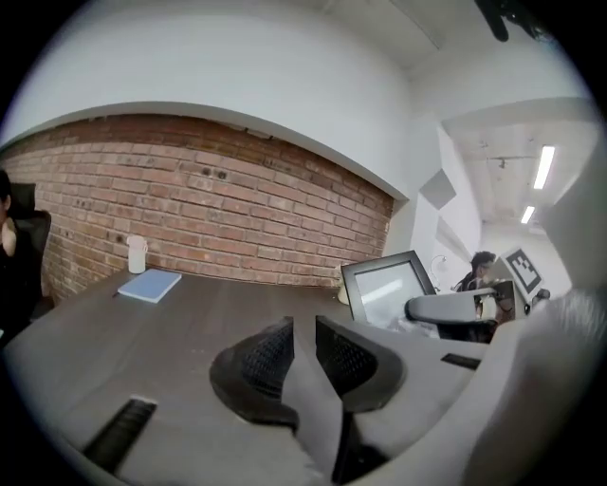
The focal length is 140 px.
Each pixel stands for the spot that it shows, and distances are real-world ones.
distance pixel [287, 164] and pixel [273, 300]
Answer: ~61.1 cm
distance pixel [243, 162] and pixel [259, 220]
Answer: ~27.4 cm
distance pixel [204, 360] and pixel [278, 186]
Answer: ~66.2 cm
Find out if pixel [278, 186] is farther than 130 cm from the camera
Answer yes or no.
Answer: No
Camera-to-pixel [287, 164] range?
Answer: ~63.6 cm
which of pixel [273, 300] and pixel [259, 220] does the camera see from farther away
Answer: Pixel [259, 220]
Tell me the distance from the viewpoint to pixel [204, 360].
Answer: ~19.4 cm
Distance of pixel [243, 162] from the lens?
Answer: ~56.0 cm
